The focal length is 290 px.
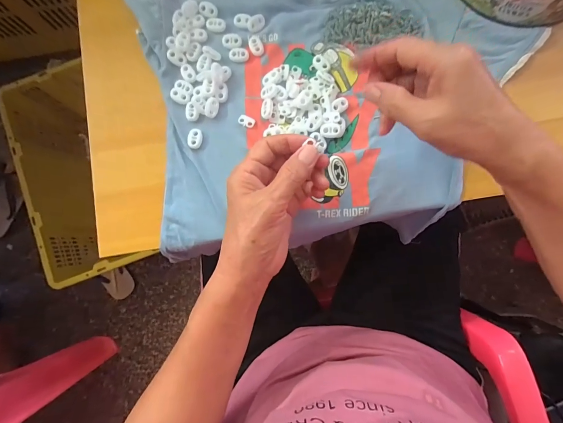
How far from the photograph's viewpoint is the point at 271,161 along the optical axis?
0.262 m

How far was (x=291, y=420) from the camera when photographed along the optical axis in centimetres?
22.6

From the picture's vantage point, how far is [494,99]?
20.3 cm

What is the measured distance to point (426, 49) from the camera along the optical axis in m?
0.217

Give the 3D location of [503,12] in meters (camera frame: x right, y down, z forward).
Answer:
(0.244, -0.219, 0.321)

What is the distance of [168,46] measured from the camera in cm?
33.3

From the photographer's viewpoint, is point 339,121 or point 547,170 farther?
point 339,121

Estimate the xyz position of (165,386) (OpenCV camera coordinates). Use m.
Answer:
(-0.101, 0.152, 0.253)

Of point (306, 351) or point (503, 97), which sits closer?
point (503, 97)

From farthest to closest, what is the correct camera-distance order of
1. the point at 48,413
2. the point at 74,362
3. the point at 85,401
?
the point at 85,401, the point at 48,413, the point at 74,362

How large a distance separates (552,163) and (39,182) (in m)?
0.864

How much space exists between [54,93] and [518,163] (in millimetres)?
876

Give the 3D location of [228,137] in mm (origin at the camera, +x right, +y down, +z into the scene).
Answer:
(-60, -85, 333)

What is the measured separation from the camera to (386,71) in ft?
0.843

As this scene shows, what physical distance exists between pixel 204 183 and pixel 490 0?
0.370 m

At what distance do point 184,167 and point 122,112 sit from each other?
0.134 m

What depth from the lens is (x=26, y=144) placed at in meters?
0.655

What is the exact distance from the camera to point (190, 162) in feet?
1.069

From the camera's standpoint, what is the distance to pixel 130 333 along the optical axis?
823 millimetres

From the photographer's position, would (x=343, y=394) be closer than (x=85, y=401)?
Yes

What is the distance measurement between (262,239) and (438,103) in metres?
0.166

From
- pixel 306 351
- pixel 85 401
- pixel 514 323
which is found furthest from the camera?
pixel 85 401

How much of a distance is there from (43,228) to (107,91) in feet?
1.467
